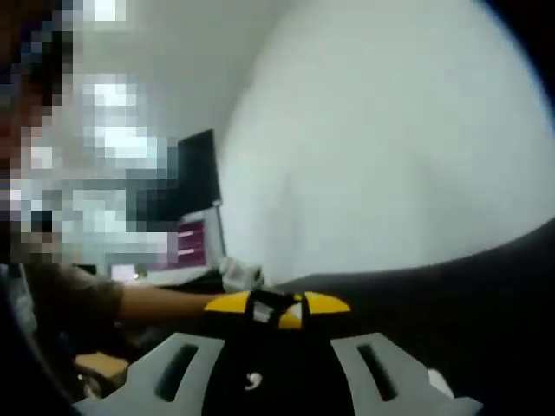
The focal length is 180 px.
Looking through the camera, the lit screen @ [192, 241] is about 0.76 metres away.
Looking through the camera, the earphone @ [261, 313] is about 0.30 metres away.
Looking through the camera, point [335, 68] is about 0.54 metres away.
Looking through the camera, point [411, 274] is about 0.36 metres away.
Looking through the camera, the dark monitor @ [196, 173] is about 0.73 metres away.
